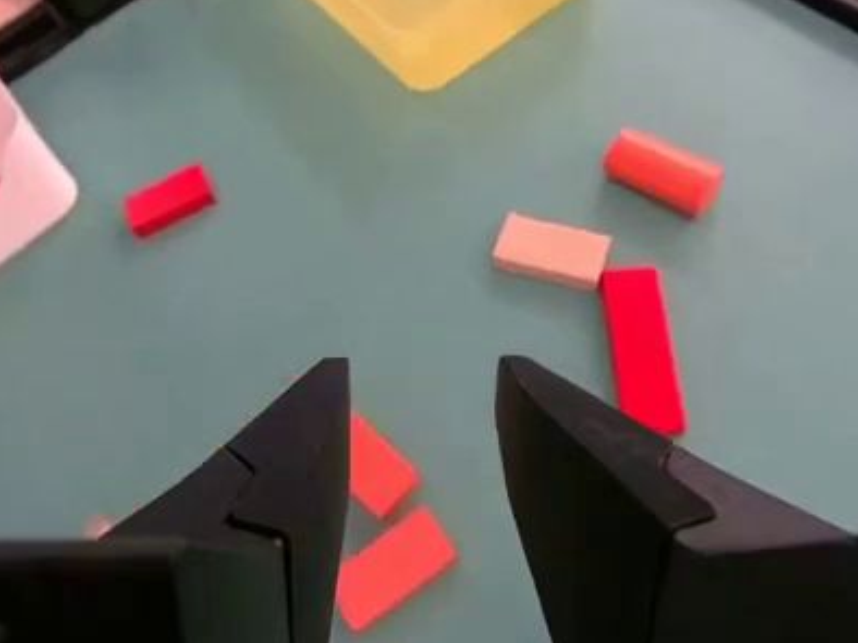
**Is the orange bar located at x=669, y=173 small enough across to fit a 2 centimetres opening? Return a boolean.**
false

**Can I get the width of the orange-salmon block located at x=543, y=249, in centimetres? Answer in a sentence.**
The true width of the orange-salmon block located at x=543, y=249 is 3.2 centimetres.

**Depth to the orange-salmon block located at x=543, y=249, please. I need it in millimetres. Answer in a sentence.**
In camera coordinates, the orange-salmon block located at x=543, y=249 has a depth of 406 millimetres.

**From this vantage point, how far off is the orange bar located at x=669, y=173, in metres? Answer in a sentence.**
The orange bar located at x=669, y=173 is at a depth of 0.401 metres.

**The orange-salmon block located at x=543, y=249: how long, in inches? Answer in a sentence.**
In the real world, the longest dimension of the orange-salmon block located at x=543, y=249 is about 2.4 inches.

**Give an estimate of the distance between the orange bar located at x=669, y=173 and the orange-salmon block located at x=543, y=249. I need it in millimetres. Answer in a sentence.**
The estimated distance from the orange-salmon block located at x=543, y=249 to the orange bar located at x=669, y=173 is 83 millimetres.

